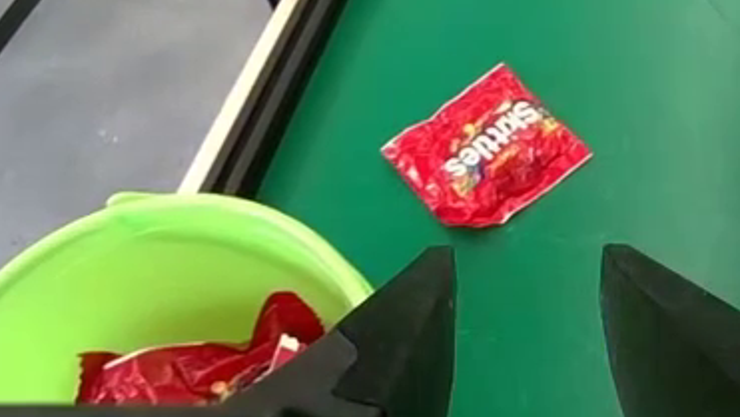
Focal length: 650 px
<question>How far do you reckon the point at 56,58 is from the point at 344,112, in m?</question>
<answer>1.529 metres</answer>
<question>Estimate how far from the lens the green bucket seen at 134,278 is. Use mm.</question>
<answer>246 millimetres</answer>
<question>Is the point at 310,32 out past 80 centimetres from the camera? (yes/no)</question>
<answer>no</answer>
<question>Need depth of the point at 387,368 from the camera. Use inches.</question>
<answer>2.6 inches</answer>
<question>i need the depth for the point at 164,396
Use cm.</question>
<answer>25.5 centimetres</answer>
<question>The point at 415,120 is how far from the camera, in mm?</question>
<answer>349 millimetres</answer>
